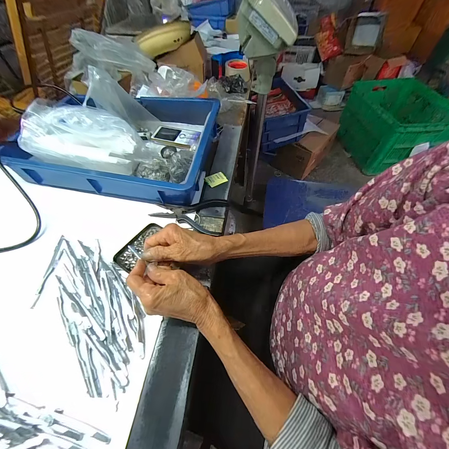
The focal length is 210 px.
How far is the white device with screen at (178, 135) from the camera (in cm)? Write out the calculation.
Edge pixels: (153, 133), (199, 140)
Physical size ~ 11.6 cm
Size in the image = sqrt((199 - 153)**2 + (140 - 133)**2) = 47 px
Distance from the camera = focal length * physical size / size in the image = 210 * 11.6 / 47 = 51.8 cm
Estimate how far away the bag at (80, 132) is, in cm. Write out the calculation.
Edge pixels: (20, 126), (143, 147)
Physical size ~ 25.3 cm
Size in the image = sqrt((143 - 20)**2 + (147 - 126)**2) = 125 px
Distance from the camera = focal length * physical size / size in the image = 210 * 25.3 / 125 = 42.5 cm
